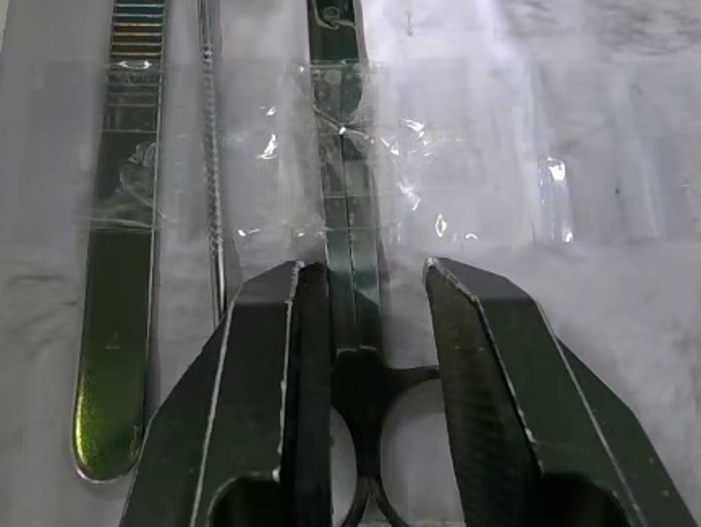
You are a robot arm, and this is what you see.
What's the distance to the spot at (633, 231) from the camera position?
=> approx. 10.6 centimetres
What's the distance to the spot at (604, 153) from the camera position?
=> approx. 10.8 centimetres
What's the distance to the thin probe at (211, 148) from the camera position?
=> approx. 10.2 centimetres
What's the distance to the spot at (606, 297) from the camera position?
=> approx. 10.3 centimetres
What's the distance to the spot at (18, 41) from the camera position?
=> approx. 10.2 centimetres
What's the distance to the spot at (29, 151) from the camera position?
=> approx. 9.9 centimetres
Find the depth of the spot at (75, 239).
=> approx. 9.7 centimetres
I'd like the distance from the camera to the spot at (499, 385).
=> approx. 6.8 centimetres
